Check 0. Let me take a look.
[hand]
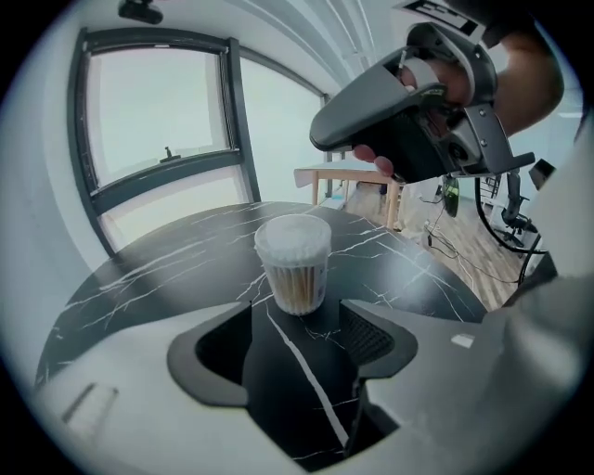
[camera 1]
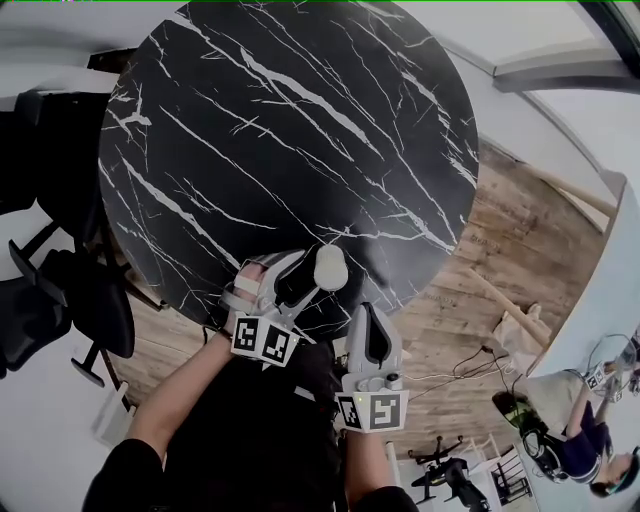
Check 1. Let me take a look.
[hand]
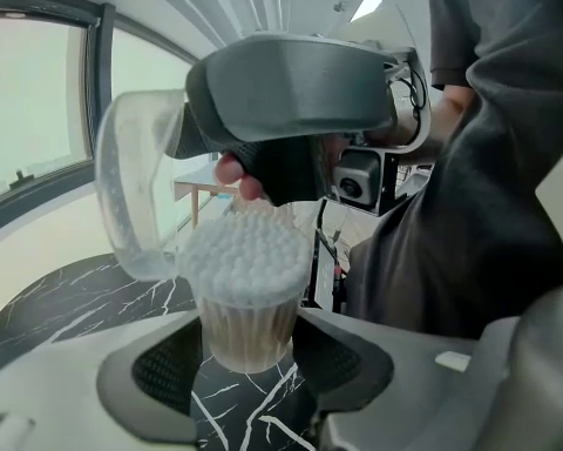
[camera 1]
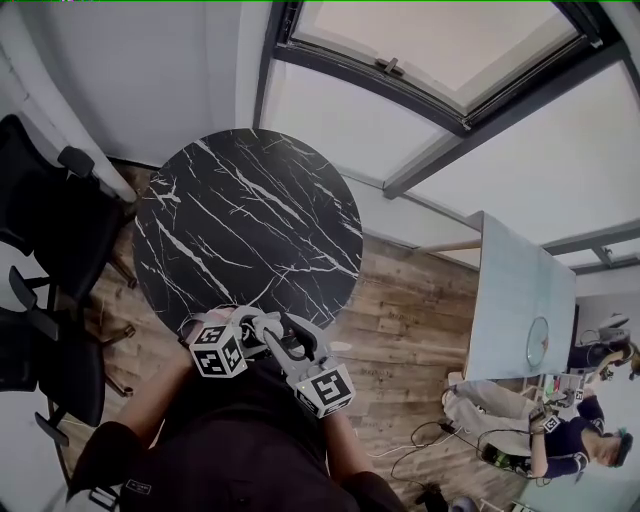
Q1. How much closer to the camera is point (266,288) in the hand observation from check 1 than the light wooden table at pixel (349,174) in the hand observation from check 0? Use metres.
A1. 0.734 m.

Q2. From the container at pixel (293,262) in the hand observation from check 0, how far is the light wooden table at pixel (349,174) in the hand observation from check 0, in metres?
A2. 0.873 m.

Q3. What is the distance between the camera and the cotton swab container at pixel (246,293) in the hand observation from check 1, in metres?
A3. 0.065 m.

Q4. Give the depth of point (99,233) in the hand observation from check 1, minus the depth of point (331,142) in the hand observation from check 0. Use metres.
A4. 0.581 m.

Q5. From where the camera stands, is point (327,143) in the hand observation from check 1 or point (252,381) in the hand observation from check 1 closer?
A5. Point (327,143) in the hand observation from check 1.

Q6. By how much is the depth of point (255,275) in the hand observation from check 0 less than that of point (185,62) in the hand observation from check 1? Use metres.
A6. 0.968 m.

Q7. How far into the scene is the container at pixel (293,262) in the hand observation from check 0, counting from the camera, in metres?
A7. 0.086 m.

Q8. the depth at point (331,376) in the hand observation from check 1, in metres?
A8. 0.073 m.

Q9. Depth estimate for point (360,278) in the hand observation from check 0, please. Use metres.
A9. 0.146 m.

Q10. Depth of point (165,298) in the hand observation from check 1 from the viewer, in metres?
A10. 0.324 m.

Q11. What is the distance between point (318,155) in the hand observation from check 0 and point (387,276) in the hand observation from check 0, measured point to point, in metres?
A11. 2.146 m.

